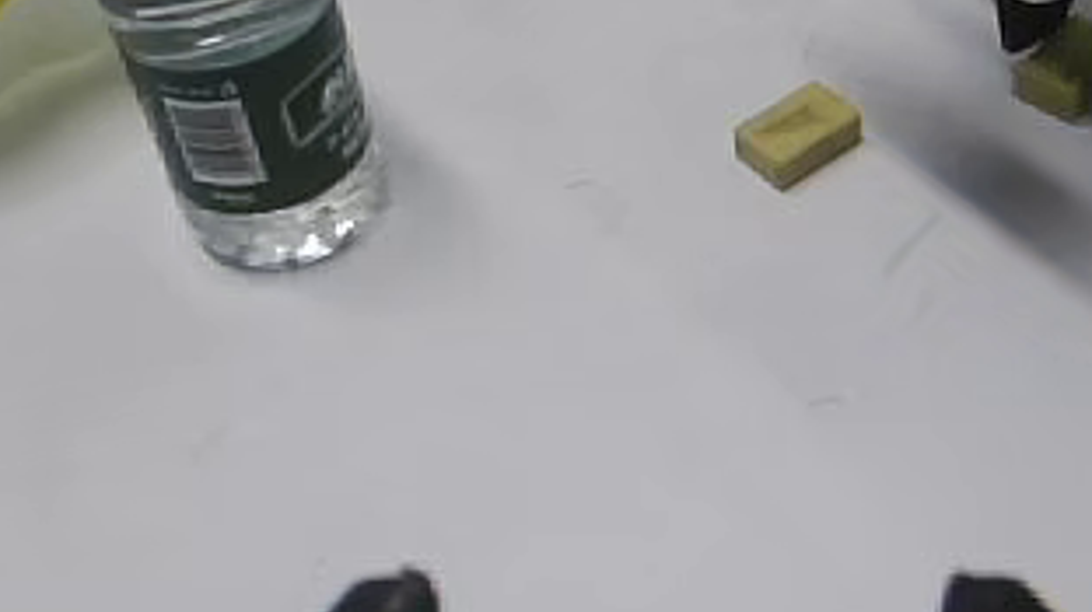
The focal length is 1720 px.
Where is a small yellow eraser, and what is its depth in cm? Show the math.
Location: (806, 127)
Endpoints: (751, 164), (850, 104)
Span in the image = √((850 - 751)² + (164 - 104)²) = 116 px
Actual span ≈ 3.5 cm
Depth = focal length × actual span / span in the image = 1720 × 3.5 / 116 = 51.9 cm
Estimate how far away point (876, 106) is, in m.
0.515
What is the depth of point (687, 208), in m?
0.492
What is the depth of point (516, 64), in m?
0.541
